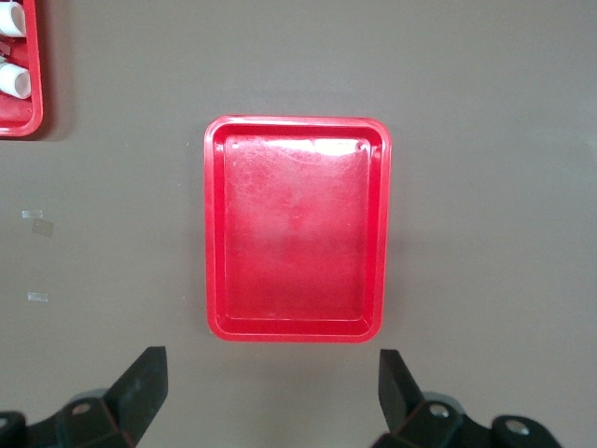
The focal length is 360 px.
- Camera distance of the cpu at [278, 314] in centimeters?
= can't see any cpu
- Tell me how far it is between the spot at [370, 427] and the tray at [296, 230]. (Unit: centimeters)
= 35.8
- From where this photo was taken, how far away is the spot at [407, 408] in centimeters?
= 11.4
- What's the distance from my viewpoint to the spot at [372, 185] in centimeters?
= 53.4
